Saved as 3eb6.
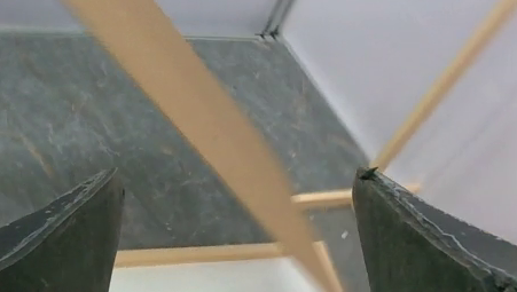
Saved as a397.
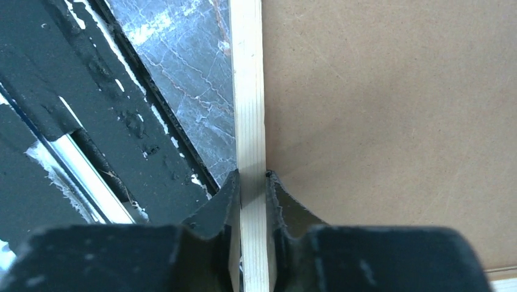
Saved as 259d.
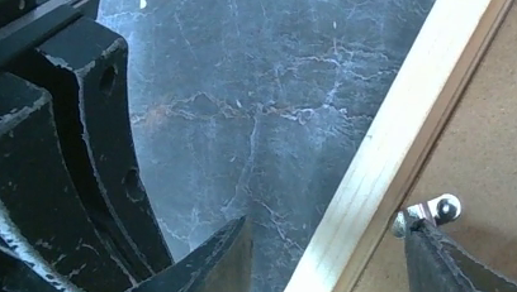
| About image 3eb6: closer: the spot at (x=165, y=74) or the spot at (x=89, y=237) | the spot at (x=89, y=237) |
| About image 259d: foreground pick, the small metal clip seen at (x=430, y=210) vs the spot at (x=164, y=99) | the small metal clip seen at (x=430, y=210) |
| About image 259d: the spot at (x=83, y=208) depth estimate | 13.9 cm |
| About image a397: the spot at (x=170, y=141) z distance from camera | 14.9 cm |
